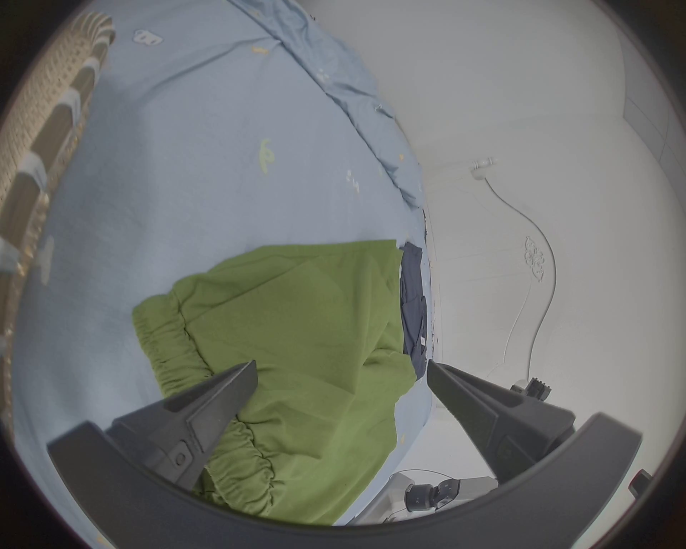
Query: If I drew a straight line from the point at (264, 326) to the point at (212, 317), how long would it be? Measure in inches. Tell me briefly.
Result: Roughly 1.5 inches.
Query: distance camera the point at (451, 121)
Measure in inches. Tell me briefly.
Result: Somewhere near 43.5 inches.
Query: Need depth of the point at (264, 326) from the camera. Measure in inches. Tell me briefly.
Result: 5.3 inches from the camera.
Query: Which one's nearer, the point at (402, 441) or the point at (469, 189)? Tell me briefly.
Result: The point at (402, 441), I think.
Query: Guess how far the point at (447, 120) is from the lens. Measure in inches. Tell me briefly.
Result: About 43.4 inches from the camera.
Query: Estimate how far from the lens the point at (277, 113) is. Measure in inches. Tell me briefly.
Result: Approximately 7.7 inches.
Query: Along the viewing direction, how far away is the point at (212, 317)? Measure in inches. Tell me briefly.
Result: It's 4.4 inches away.
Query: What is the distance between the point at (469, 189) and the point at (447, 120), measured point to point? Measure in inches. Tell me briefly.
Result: About 29.8 inches, straight-line.
